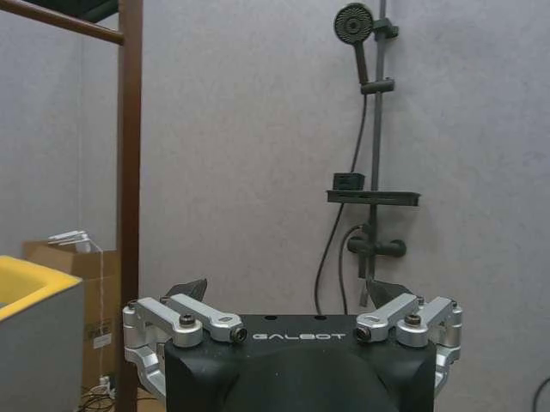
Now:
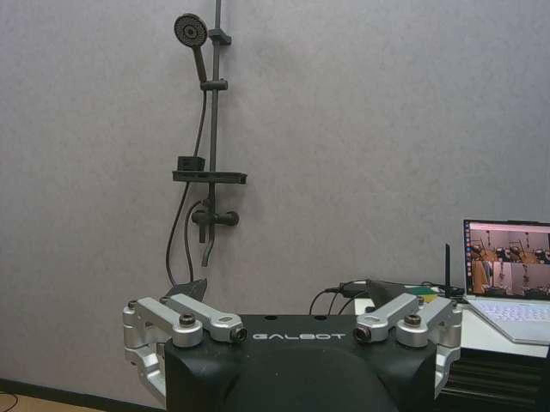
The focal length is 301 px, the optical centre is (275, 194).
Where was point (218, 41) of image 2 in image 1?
[384, 34]
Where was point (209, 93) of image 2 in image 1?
[370, 97]
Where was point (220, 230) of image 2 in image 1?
[381, 262]
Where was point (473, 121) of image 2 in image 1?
out of view
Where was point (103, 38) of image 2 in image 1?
[253, 54]
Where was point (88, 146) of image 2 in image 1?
[236, 164]
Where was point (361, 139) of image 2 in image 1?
out of view
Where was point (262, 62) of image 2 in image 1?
[442, 50]
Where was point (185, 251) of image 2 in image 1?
[338, 284]
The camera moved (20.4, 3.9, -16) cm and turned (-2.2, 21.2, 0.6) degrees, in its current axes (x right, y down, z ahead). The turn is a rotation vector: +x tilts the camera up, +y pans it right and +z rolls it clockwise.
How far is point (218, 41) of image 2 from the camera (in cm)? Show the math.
Match in image 1: (384, 34)
Lens distortion: small
Without the rotation = (384, 34) rotated by (2.2, -21.2, -0.6) degrees = (268, 28)
Disparity in x = 268 − 218 = 50 px
Pixels from centre = 268 − 275 = -7 px
Depth = (focal length × move right − pixels from centre × move ahead) / disparity = (301 × 20.4 − (-7) × (-16)) / 50 = (6140.4 − 112) / 50 = 6028.4 / 50 = 120.6 cm
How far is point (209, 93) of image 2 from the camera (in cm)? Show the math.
Match in image 1: (370, 97)
Lens distortion: small
Without the rotation = (370, 97) rotated by (2.2, -21.2, -0.6) degrees = (255, 88)
Disparity in x = 255 − 209 = 46 px
Pixels from centre = 255 − 275 = -20 px
Depth = (focal length × move right − pixels from centre × move ahead) / disparity = (301 × 20.4 − (-20) × (-16)) / 46 = (6140.4 − 320) / 46 = 5820.4 / 46 = 126.5 cm
